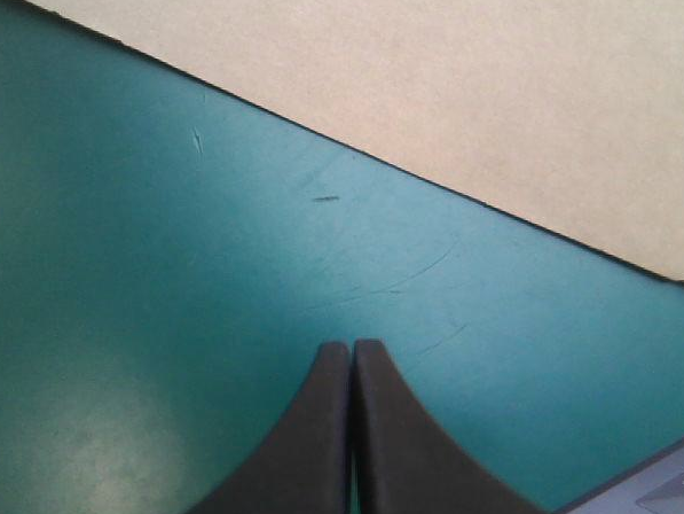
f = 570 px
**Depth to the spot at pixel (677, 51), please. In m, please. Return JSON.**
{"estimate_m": 0.208}

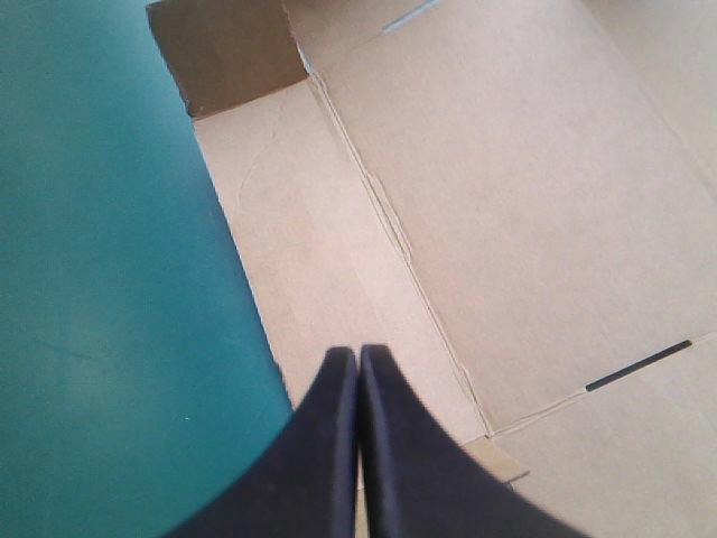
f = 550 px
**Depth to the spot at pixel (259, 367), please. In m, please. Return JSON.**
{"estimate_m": 0.335}

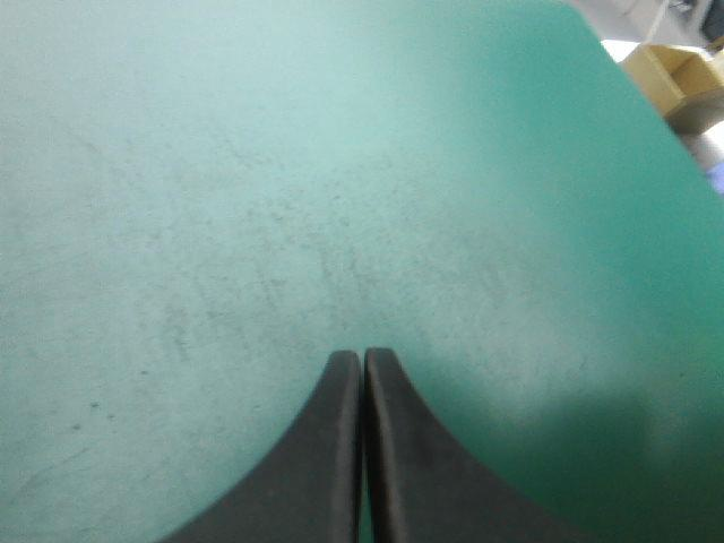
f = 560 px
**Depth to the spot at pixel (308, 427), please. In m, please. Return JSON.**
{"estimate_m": 0.085}

